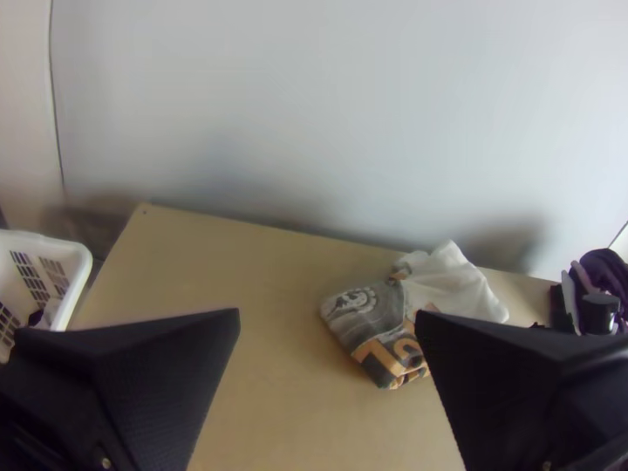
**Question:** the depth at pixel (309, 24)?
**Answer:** About 0.419 m

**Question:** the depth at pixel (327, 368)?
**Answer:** About 0.396 m

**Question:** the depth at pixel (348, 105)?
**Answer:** About 0.524 m

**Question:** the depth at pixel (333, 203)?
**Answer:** About 0.678 m

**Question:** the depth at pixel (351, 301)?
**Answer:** About 0.452 m

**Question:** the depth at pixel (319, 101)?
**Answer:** About 0.519 m

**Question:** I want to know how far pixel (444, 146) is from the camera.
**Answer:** About 0.574 m

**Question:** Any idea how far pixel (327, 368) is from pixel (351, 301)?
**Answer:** About 0.111 m

